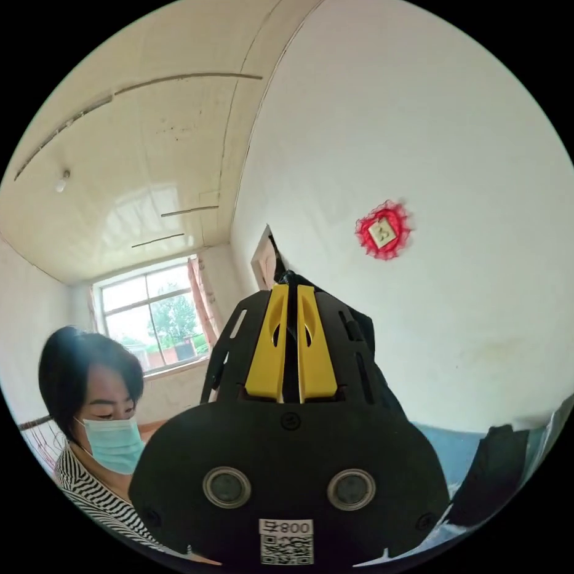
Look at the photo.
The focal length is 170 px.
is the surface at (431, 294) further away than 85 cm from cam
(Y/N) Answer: N
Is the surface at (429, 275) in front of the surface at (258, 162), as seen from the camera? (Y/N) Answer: Y
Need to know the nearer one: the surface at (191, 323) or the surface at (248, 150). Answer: The surface at (248, 150)
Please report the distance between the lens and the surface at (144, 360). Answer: ~266 cm
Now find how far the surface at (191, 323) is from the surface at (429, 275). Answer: ~370 cm
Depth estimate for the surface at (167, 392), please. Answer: ~244 cm
